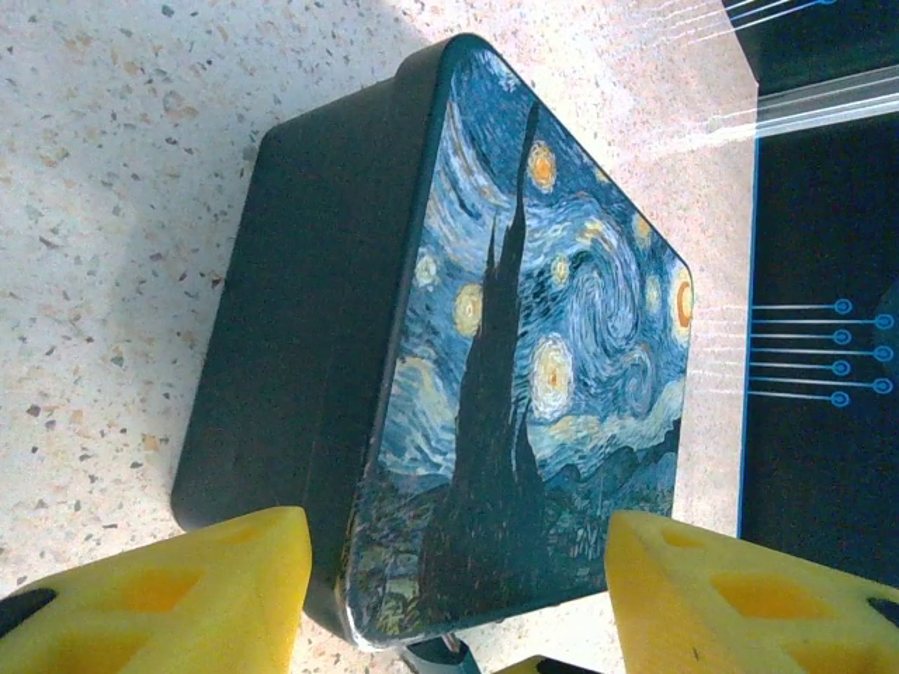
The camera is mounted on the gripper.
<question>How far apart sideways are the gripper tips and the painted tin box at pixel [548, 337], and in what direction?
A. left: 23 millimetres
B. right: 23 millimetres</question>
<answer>B. right: 23 millimetres</answer>
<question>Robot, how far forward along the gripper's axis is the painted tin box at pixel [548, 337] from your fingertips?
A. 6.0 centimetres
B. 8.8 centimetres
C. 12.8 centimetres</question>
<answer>A. 6.0 centimetres</answer>
